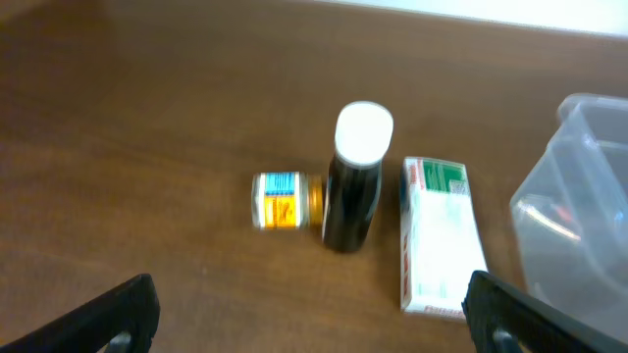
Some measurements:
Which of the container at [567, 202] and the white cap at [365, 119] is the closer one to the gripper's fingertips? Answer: The white cap.
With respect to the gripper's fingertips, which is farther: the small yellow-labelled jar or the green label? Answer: The green label.
